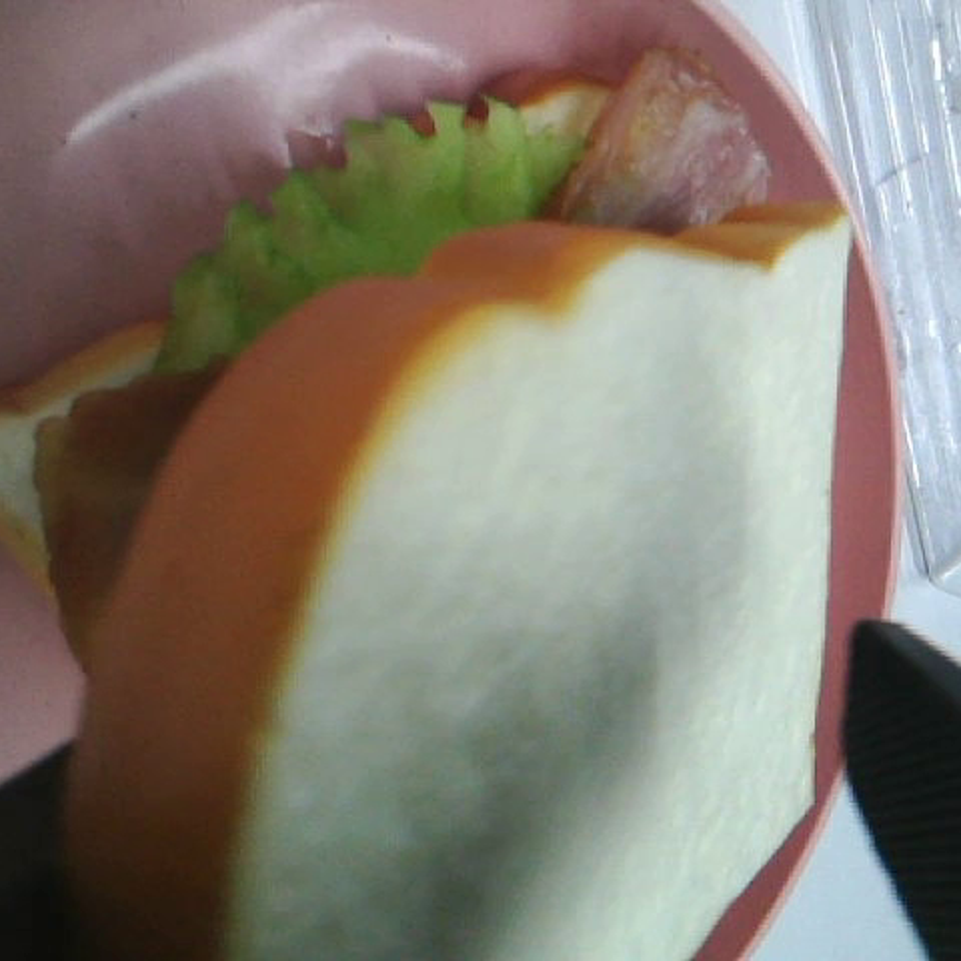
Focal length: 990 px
In this image, the pink plate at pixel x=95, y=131 sits on the gripper's left.
Projected onto the approach axis, the distance from the fingertips to the pink plate comes to 4.2 cm.
To face the pink plate head-on, the arm should shift in its camera frame up.
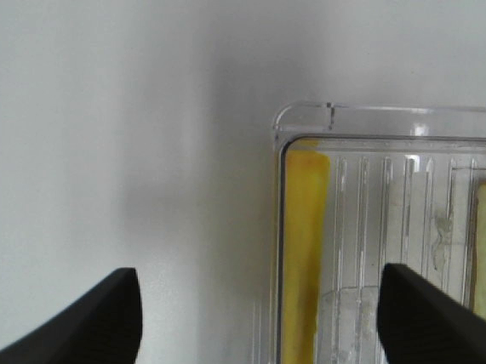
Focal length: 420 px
In this image, the cheese slice at pixel x=306, y=167 sits on the gripper's right.
Projected onto the approach axis, the distance from the fingertips to the cheese slice at pixel x=306, y=167 comes to 2.4 cm.
To face the cheese slice at pixel x=306, y=167 head-on, the arm should shift in its camera frame up.
